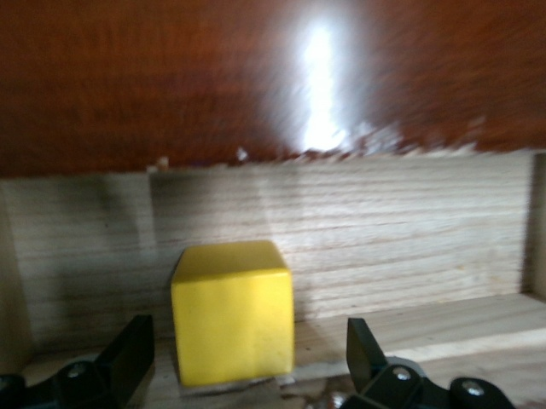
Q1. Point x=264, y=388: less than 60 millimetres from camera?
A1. no

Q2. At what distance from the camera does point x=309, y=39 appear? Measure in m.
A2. 0.090 metres

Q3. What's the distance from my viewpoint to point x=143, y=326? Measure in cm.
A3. 13.9 centimetres

